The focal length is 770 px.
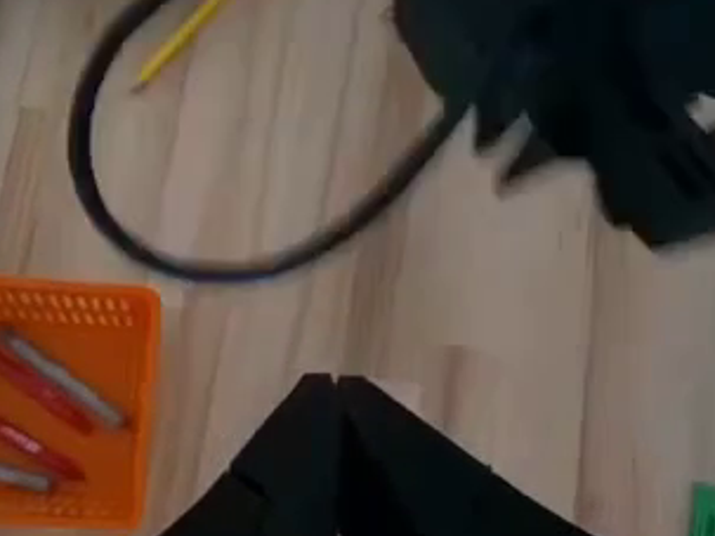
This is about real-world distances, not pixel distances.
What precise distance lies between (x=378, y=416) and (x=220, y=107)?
0.39 m

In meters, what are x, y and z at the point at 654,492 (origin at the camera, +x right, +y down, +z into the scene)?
(0.164, 0.125, 0.439)

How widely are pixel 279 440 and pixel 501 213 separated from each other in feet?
1.31

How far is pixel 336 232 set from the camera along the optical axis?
1.461ft

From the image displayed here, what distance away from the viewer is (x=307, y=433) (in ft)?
0.28

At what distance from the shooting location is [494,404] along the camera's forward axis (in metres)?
0.43

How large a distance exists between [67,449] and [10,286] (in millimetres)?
94

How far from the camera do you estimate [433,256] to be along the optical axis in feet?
1.48

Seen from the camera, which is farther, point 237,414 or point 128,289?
point 237,414

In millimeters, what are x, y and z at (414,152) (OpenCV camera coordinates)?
(32, -68, 461)

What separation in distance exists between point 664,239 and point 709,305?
247 mm

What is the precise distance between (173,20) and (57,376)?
0.23m

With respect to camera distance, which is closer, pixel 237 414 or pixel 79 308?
pixel 79 308

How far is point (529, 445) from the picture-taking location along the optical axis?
1.421ft

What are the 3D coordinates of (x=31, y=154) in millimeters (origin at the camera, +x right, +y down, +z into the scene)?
(-188, -65, 424)

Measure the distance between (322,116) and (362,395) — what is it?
0.38 metres

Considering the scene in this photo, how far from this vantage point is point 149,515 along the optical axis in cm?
38.6

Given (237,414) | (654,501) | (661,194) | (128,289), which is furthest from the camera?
(654,501)

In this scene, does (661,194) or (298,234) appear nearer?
(661,194)

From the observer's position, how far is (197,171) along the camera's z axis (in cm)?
44.0

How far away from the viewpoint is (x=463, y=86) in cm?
24.6

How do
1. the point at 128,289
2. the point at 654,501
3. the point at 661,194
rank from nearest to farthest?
the point at 661,194
the point at 128,289
the point at 654,501

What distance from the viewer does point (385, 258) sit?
446mm
